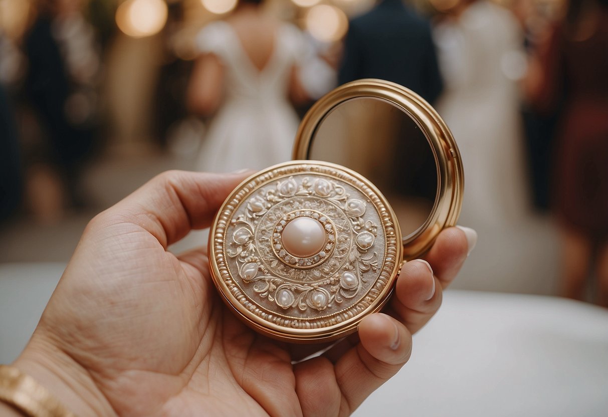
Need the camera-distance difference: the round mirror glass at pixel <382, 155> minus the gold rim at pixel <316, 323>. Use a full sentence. The camera's distance to the round mirror glass at pixel <382, 155> is greater than its distance to the gold rim at pixel <316, 323> by 3.7 cm.
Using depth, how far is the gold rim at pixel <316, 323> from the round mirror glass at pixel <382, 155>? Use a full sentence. Measured point to point, the gold rim at pixel <316, 323> and the round mirror glass at pixel <382, 155> are 7.5 cm apart.
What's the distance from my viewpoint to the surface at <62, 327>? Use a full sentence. The surface at <62, 327> appears at a camera distance of 17.0 cm.
